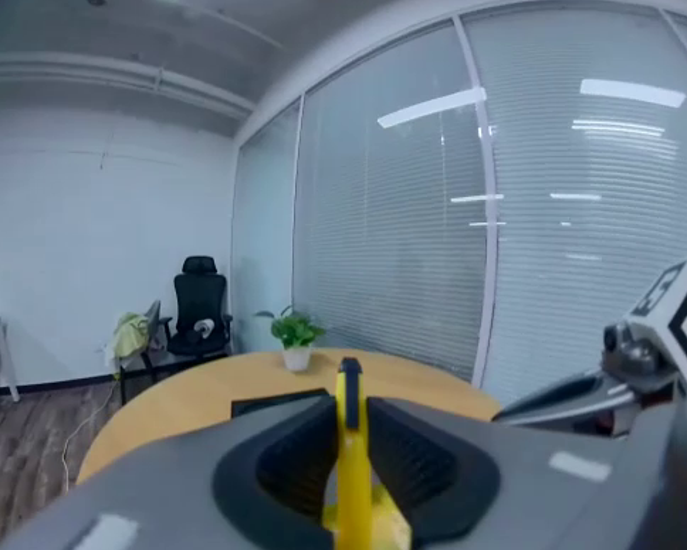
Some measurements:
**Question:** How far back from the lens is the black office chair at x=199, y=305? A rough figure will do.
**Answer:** roughly 1891 millimetres

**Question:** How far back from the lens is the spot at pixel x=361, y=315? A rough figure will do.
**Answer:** roughly 1026 millimetres

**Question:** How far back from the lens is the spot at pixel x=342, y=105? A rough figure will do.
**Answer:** roughly 1114 millimetres

